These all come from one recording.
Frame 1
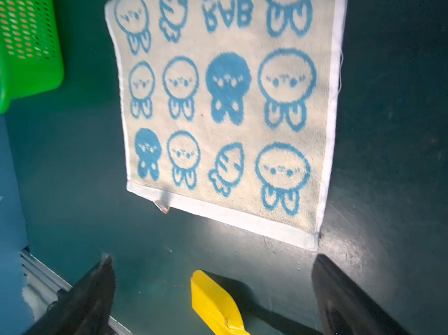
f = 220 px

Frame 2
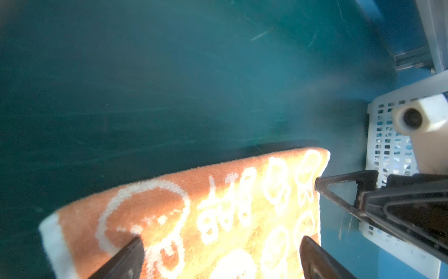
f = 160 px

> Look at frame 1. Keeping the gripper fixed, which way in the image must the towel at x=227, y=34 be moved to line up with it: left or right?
left
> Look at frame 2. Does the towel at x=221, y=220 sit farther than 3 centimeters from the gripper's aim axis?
No.
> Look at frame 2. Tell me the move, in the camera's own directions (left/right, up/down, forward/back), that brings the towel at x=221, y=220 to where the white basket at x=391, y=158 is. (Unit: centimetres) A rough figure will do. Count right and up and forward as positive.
[30, 4, 15]
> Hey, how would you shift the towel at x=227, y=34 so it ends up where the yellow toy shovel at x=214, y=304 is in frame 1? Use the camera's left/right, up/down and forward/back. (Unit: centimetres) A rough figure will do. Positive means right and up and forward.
[-1, -28, 4]
